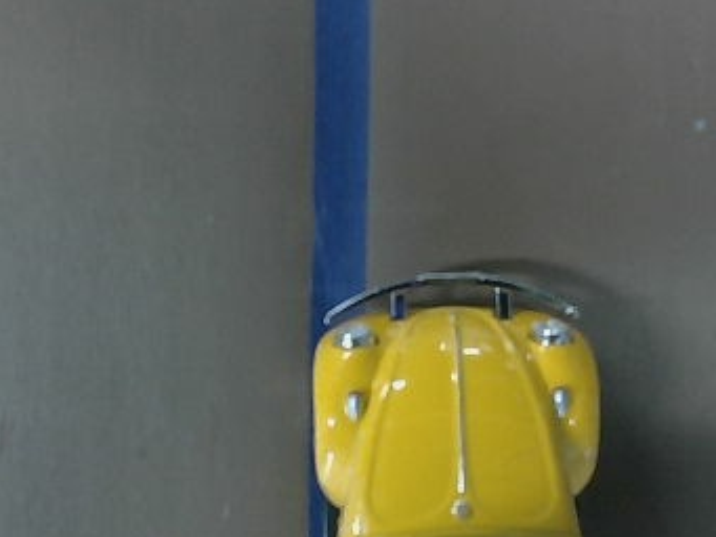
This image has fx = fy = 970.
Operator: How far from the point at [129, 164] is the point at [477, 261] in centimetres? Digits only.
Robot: 6.7
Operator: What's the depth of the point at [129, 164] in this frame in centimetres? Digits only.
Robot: 18.2
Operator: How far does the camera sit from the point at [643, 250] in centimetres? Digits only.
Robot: 18.0
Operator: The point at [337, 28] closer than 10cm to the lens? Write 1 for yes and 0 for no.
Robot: 0
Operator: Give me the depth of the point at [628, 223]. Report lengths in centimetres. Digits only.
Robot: 18.0
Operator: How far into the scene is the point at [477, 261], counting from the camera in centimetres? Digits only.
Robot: 18.1
